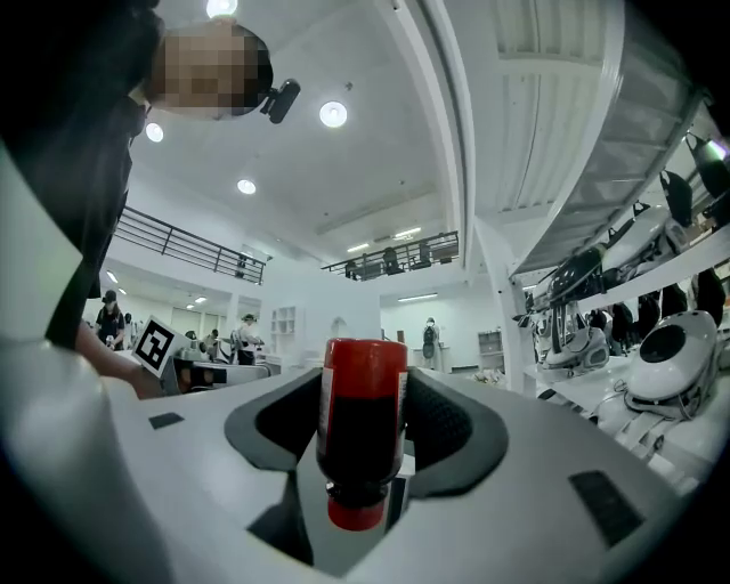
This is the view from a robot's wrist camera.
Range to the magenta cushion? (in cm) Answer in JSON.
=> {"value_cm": null}
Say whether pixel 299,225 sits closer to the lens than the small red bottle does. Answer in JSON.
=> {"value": false}
